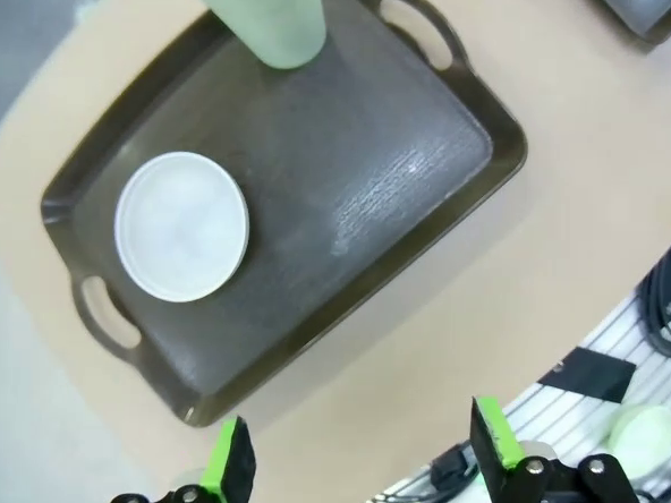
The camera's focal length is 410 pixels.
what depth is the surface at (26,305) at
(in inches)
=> Approximately 13.4 inches
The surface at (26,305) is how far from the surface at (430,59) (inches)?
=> Approximately 18.2 inches
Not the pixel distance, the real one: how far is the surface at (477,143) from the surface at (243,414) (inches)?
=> Approximately 12.5 inches
